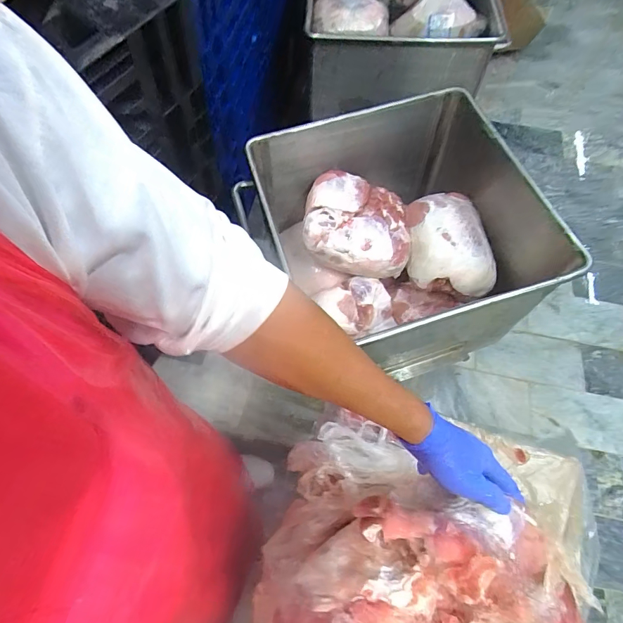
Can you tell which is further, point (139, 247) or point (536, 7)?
point (536, 7)

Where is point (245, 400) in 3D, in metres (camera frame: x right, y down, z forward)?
(-0.233, 0.312, 1.387)

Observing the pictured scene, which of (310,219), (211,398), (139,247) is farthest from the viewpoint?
(211,398)

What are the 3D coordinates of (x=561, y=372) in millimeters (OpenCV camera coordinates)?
(876, 213, 1384)

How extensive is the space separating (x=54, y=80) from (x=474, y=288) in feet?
3.503

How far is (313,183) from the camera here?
113.7cm

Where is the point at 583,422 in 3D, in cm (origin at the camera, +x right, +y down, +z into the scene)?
(90.1, 37.0, 130.9)

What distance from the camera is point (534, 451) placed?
0.613 m

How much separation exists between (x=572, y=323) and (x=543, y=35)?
1.371 m

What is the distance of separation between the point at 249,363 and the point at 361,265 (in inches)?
29.92

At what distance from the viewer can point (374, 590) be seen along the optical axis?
0.404m

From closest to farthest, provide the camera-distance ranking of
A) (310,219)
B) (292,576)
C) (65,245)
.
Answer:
(65,245) < (292,576) < (310,219)

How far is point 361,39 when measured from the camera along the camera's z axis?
3.964 ft

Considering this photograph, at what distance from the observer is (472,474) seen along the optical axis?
0.418 meters

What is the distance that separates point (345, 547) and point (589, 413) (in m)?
1.227

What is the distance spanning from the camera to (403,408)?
1.284 ft

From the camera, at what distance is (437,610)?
41.2 centimetres

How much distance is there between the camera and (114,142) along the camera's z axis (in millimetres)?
204

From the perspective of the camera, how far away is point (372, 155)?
1154mm

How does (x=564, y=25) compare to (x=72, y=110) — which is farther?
(x=564, y=25)

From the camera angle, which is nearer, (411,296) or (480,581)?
(480,581)

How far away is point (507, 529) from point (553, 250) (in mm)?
765

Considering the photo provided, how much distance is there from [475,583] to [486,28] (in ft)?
4.133
